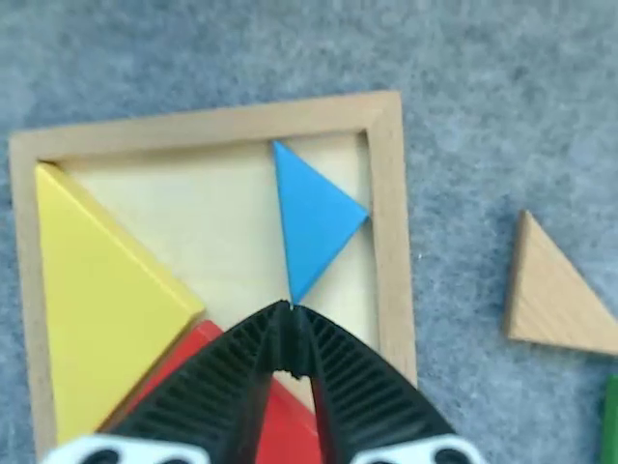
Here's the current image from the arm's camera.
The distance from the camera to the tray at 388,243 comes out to 4.9 in.
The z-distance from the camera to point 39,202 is 5.3 in.
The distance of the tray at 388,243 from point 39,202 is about 4.2 in.
